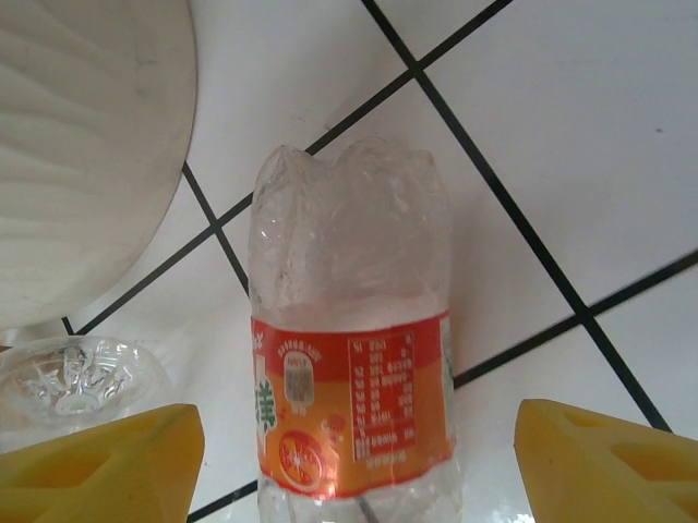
For this image, determine the depth of the surface at (164, 366). Answer in inches.
7.4
Taking depth into account, what's the distance between the surface at (661, 107) and the orange label located at (349, 372)? Answer in inches.
4.7
Which is the closer of the two, the surface at (661, 107) or the orange label located at (349, 372)?
orange label located at (349, 372)
For this image, determine the depth of the surface at (612, 469). Answer in inches.
2.4
i need the depth for the surface at (659, 19)
Answer in inches.
5.0
If I drew a straight line from the surface at (164, 366) to the surface at (144, 229), how long would it be? Answer in inches.
2.4
Pick the nearer of the surface at (144, 229) and the surface at (628, 148).
surface at (628, 148)
